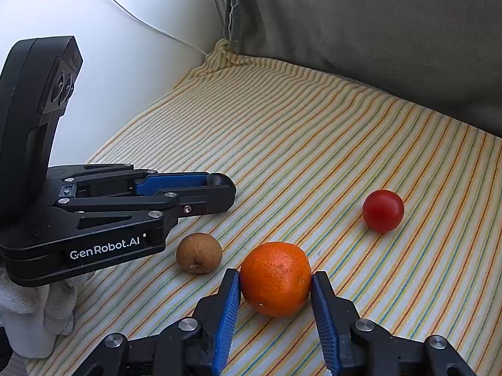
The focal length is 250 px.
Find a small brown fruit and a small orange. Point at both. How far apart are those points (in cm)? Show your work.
Small brown fruit: pixel (197, 251), depth ≈ 13.8 cm
Small orange: pixel (276, 272), depth ≈ 10.7 cm
Difference in the image plane ≈ 4.5 cm
Depth difference = 13.8 - 10.7 = 3.1 cm
Distance = √(difference in the image plane² + depth difference²) = √(4.5² + 3.1²) = 5.5 cm
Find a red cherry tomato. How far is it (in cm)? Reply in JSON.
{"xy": [383, 211], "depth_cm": 13.1}
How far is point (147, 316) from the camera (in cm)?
13.3
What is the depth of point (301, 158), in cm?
19.1
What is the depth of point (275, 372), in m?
0.105
